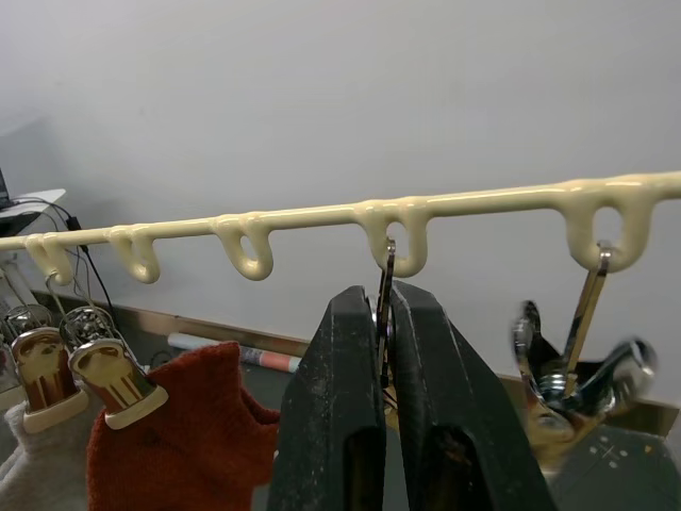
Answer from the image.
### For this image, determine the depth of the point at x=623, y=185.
~0.093 meters

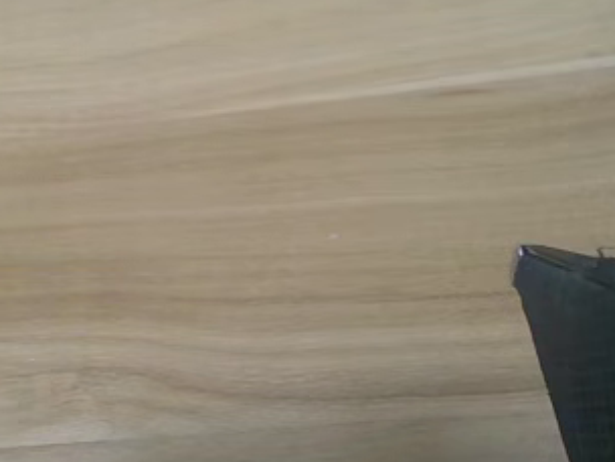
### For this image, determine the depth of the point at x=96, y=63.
~0.210 meters

